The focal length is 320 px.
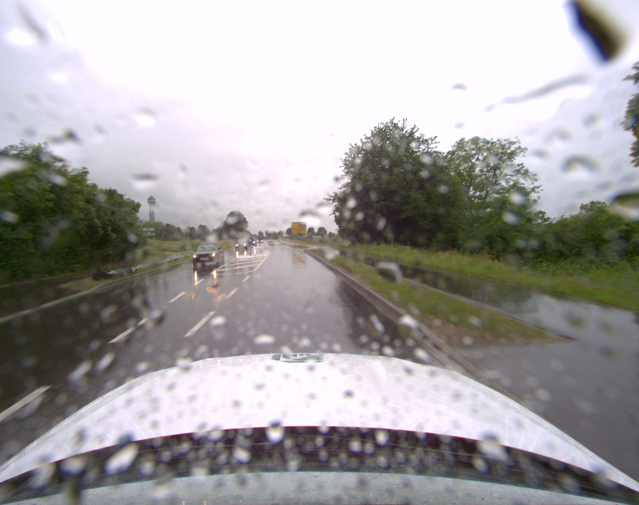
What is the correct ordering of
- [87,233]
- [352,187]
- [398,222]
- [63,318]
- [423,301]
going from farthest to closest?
1. [398,222]
2. [352,187]
3. [87,233]
4. [63,318]
5. [423,301]

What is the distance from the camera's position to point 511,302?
672 cm

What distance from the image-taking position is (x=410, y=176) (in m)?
35.0

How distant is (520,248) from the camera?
36510 mm

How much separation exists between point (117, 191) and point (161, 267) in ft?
16.0

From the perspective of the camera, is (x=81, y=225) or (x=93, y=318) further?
(x=93, y=318)

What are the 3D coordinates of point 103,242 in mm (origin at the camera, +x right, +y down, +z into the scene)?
(-11951, -558, 16687)

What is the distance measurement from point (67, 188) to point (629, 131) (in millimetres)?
24362

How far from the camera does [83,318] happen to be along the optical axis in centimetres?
1483

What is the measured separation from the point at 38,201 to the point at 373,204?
2565cm

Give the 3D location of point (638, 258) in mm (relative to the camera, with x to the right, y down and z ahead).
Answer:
(12519, 159, 13785)

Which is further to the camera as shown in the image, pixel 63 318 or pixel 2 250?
pixel 63 318

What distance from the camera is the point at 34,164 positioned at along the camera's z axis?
12.4m

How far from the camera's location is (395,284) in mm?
9146

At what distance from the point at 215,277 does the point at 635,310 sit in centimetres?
1824

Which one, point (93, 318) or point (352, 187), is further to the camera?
point (352, 187)

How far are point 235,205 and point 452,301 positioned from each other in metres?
20.4

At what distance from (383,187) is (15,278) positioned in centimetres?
2744

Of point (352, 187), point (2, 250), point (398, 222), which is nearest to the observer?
point (2, 250)

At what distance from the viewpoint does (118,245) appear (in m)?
18.0

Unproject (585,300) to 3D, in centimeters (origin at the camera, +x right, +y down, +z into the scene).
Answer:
(558, 97, 733)

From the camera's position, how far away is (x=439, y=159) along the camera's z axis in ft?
113

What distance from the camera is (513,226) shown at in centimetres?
3263
